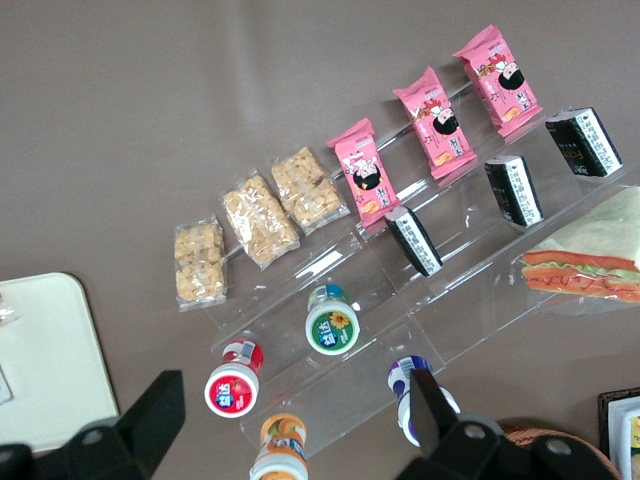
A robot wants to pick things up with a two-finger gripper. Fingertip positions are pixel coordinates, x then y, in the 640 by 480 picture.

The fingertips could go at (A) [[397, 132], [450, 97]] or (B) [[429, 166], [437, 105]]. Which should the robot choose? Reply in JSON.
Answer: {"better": "A", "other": "too_narrow"}

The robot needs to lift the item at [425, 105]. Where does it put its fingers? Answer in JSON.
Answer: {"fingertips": [[402, 140], [461, 120]]}

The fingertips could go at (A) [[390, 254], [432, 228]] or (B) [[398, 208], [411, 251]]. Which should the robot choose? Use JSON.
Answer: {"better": "A", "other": "finger_hits_object"}

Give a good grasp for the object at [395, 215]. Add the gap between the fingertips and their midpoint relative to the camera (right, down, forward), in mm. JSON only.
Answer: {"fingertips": [[391, 252], [430, 228]], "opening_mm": 51, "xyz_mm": [98, 0, 438]}

